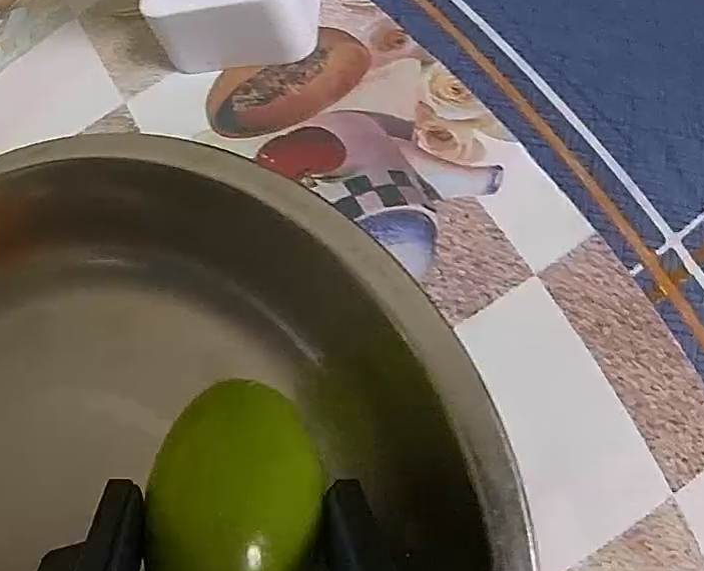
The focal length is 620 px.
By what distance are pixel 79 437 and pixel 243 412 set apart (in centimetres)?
6.3

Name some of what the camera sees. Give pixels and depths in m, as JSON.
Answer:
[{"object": "bowl", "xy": [131, 163], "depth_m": 0.141}, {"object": "green mango", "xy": [236, 509], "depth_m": 0.103}]

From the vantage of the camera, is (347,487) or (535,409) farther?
(535,409)

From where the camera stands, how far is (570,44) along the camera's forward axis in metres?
0.171

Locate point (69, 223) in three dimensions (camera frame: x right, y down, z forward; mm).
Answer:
(-77, -18, 157)

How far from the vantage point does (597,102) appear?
0.162 metres

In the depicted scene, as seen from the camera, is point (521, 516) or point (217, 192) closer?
point (521, 516)

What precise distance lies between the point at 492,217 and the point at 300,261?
0.178ft

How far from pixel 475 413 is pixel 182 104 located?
13.7 centimetres

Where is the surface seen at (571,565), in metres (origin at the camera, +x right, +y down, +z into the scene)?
(0.052, 0.060, 0.121)

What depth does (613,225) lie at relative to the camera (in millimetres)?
148

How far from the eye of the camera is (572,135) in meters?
0.160

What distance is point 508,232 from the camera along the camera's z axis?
152 millimetres

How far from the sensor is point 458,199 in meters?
0.158

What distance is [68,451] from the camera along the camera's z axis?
0.149m

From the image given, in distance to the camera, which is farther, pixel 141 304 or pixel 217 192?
pixel 141 304

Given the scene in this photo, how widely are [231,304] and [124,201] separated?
39 millimetres

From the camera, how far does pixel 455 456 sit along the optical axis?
0.106 metres
